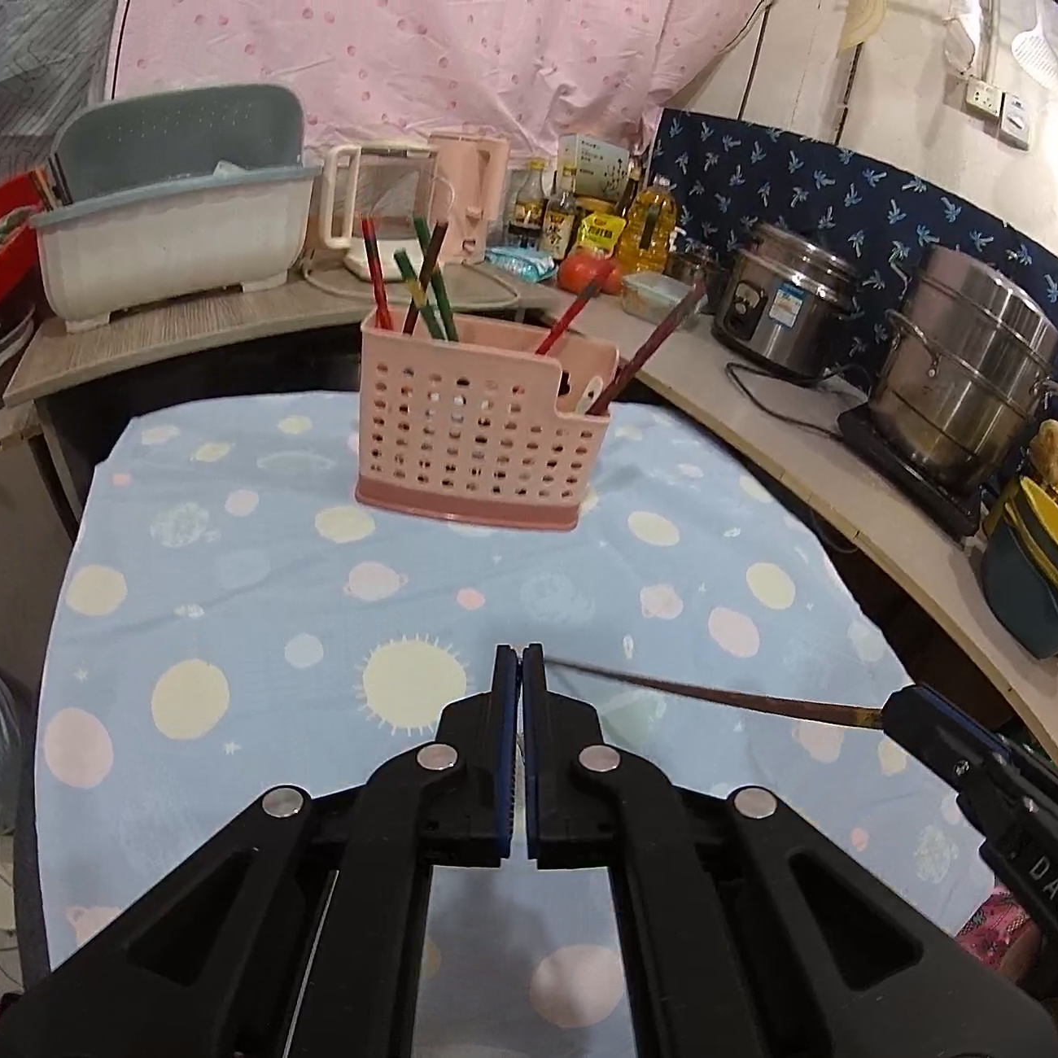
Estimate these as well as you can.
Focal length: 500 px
The dish rack at <470, 427> stays where it is. Does the cloth at <249, 630> need to be moved left or right to reach it? Answer: right
Is the dish rack at <470, 427> more than 500 mm in width? Answer: no
On the screen, to get to the cloth at <249, 630>, which vertical direction does the dish rack at <470, 427> need to take? Answer: down
